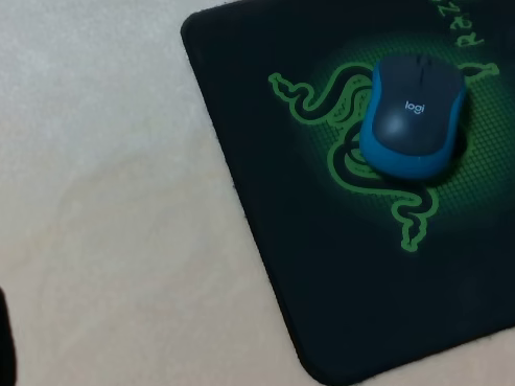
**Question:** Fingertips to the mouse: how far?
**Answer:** Around 279 millimeters to the mouse.

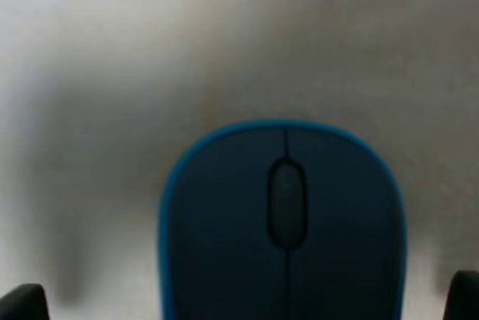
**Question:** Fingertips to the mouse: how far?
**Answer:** Around 28 millimeters to the mouse.

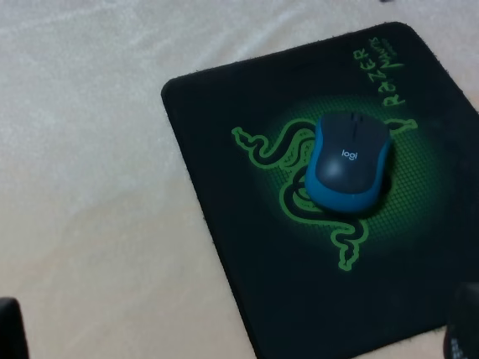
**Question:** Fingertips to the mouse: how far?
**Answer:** Around 283 millimeters to the mouse.

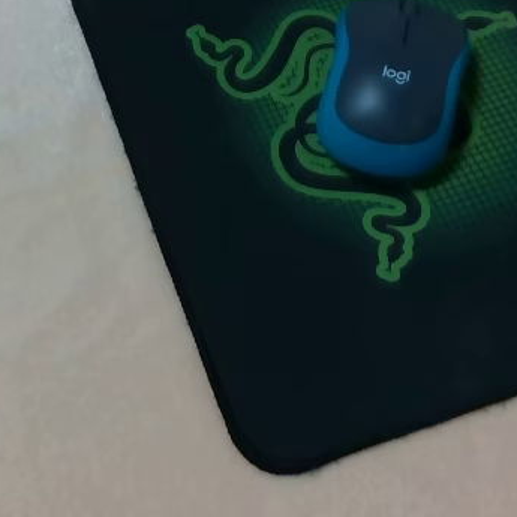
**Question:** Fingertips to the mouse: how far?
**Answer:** Around 266 millimeters to the mouse.

